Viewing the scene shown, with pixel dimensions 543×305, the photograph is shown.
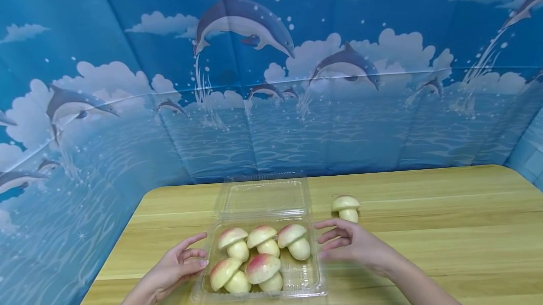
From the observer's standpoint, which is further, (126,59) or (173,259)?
(126,59)

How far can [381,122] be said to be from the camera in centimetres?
58.2

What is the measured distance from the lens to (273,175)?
0.720 m

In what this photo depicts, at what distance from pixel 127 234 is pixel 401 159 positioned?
735 mm

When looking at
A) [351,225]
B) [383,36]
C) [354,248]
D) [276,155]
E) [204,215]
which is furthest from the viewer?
[276,155]

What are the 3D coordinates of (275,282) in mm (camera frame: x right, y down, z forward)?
(7, 254, 422)

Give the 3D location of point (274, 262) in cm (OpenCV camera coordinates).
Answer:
(0.6, 21.6, 42.5)

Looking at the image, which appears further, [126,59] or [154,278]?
[126,59]

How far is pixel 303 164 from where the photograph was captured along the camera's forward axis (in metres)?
0.686

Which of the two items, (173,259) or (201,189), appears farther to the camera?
(201,189)

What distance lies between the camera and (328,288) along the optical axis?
440 millimetres

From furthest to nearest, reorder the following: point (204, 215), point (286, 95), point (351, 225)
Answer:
point (204, 215), point (286, 95), point (351, 225)

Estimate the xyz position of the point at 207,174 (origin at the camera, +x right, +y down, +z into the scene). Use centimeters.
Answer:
(-18.8, 7.3, 71.5)

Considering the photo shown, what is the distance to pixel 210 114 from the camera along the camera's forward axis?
58.4cm

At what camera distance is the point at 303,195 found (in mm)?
619

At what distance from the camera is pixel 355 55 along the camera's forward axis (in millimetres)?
484

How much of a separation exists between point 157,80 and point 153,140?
0.178 m

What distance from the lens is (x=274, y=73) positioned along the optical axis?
51.1 cm

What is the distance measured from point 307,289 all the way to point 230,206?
283 millimetres

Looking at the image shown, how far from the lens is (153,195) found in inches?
27.61

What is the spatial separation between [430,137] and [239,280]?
0.569 metres

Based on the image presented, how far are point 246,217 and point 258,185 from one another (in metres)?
0.109

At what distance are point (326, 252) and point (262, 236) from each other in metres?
0.145
